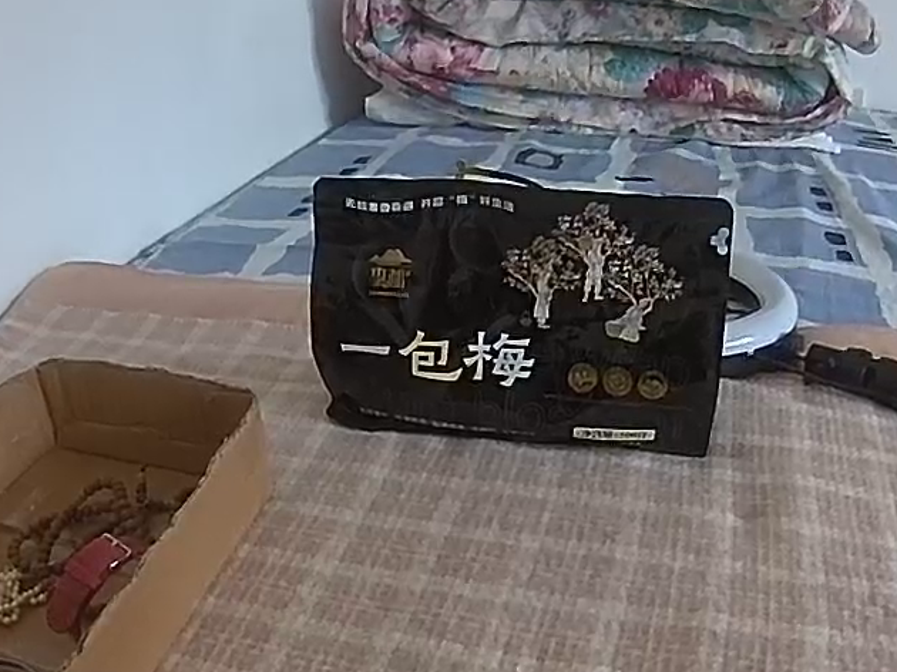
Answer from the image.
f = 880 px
Q1. The black snack bag is how far from the camera, in mm? Roughly is fine. Write numbers in words.
A1. four hundred ninety millimetres

Q2. Let me know the length of the black snack bag. Measure in mm. Roughly is fine. Write numbers in words.
A2. two hundred thirty-four millimetres

Q3. Looking at the picture, what's the actual width of the black snack bag, in mm? Roughly is fine. Write numbers in words.
A3. one hundred forty-four millimetres

Q4. If you stretched a string from the black snack bag at pixel 462,301 straight to the blue checked sheet at pixel 896,229, how long would it be, in mm? Roughly is fine. Write numbers in words.
A4. six hundred twenty-nine millimetres

Q5. which one is more distant the blue checked sheet or the floral quilt at pixel 667,24
A5. the floral quilt

